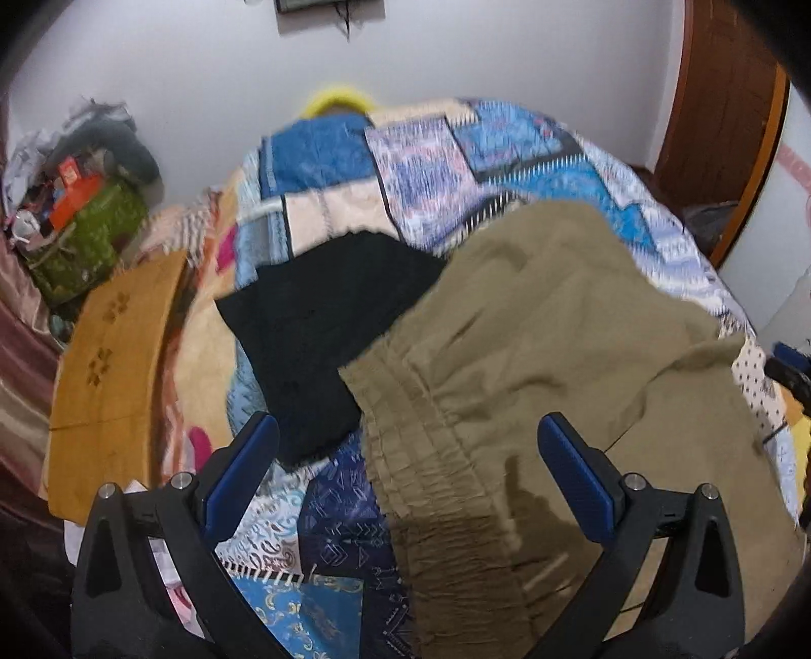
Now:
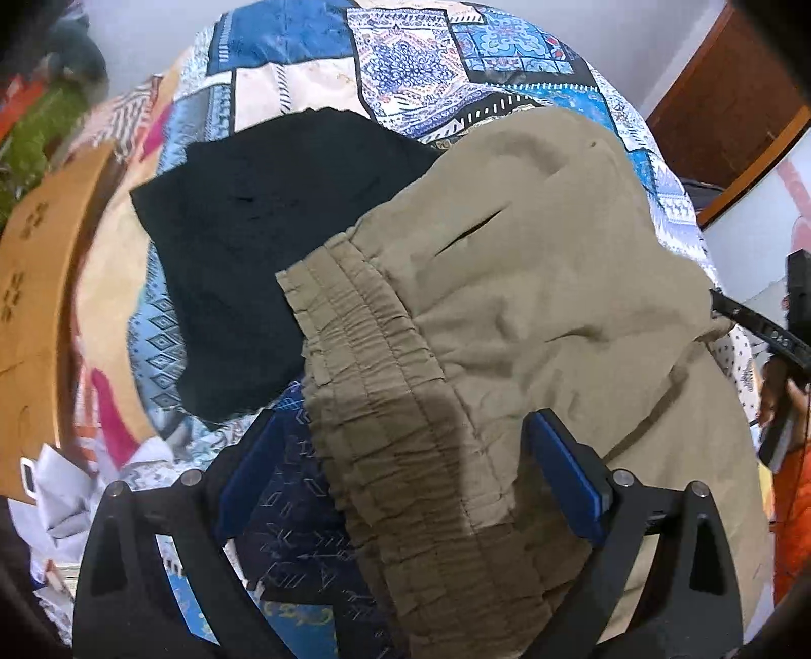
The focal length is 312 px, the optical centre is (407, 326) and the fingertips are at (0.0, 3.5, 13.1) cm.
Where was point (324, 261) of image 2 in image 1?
[371, 360]
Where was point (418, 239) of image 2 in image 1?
[432, 337]
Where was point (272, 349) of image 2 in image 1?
[334, 415]
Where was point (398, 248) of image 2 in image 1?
[420, 346]
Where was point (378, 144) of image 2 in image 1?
[402, 260]
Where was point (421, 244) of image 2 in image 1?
[434, 341]
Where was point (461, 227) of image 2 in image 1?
[459, 324]
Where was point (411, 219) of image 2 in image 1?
[428, 322]
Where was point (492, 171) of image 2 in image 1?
[480, 276]
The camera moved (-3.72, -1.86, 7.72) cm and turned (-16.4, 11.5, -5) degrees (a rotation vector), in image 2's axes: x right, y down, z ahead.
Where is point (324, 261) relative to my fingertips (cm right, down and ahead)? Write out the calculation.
In image 1: (371, 360)
Lens distortion: too large to triangulate
Depth by eye ≈ 16.9 cm
Right of the camera ≈ -4.7 cm
Down from the camera ≈ -3.7 cm
From the fingertips = (right, down, depth) − fingertips = (-4.7, -3.7, 16.9) − (0.0, 3.5, 13.1) = (-4.7, -7.2, 3.8) cm
Between the fingers? no
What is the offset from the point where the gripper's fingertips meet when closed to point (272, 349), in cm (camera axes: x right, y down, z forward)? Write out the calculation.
In image 1: (334, 415)
Lens distortion: too large to triangulate
Depth by eye ≈ 17.3 cm
Right of the camera ≈ -8.0 cm
Down from the camera ≈ 1.3 cm
From the fingertips = (right, down, depth) − fingertips = (-8.0, 1.3, 17.3) − (0.0, 3.5, 13.1) = (-8.0, -2.2, 4.2) cm
Between the fingers? no
